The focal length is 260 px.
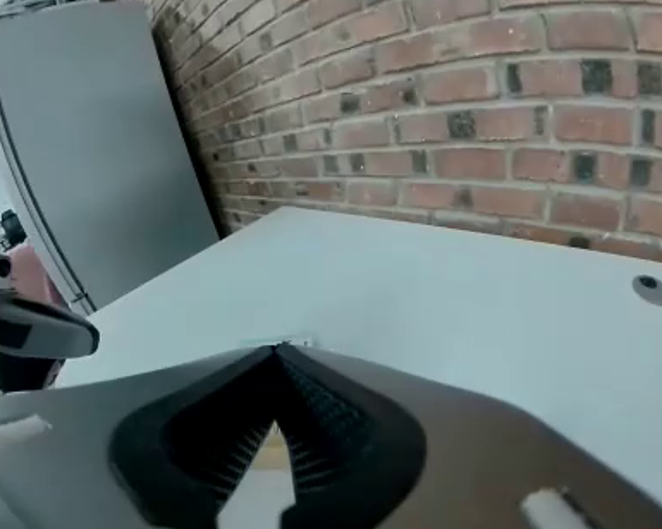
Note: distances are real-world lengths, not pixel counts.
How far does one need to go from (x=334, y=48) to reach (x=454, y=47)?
0.21 meters

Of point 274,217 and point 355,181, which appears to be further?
point 274,217

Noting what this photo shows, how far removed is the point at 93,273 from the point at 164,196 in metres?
0.33

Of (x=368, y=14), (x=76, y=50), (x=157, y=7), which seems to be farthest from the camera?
(x=157, y=7)

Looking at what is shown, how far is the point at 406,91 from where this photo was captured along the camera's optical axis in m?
0.36

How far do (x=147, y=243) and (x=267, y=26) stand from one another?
0.71 meters

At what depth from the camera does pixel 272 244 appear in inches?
20.18

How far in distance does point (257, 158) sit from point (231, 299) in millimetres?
445

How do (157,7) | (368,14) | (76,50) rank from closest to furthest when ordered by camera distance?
1. (368,14)
2. (76,50)
3. (157,7)

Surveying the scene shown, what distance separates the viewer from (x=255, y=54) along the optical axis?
44.9 centimetres

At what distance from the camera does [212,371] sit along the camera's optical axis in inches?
3.30

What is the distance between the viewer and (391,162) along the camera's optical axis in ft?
1.47

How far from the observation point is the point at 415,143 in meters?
0.40

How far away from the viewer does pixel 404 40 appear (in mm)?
307

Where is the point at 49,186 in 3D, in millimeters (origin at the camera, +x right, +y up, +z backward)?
(-729, 180, -414)

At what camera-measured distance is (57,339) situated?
0.402 feet

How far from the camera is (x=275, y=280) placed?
40.5cm

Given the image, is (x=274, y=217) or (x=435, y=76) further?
(x=274, y=217)

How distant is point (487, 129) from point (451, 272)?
0.21m

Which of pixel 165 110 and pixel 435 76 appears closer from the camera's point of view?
pixel 435 76

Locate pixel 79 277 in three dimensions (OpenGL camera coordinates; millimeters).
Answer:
(-709, -66, -541)

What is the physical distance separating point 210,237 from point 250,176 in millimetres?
323

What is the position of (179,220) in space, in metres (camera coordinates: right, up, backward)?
(-0.508, 0.139, -0.770)
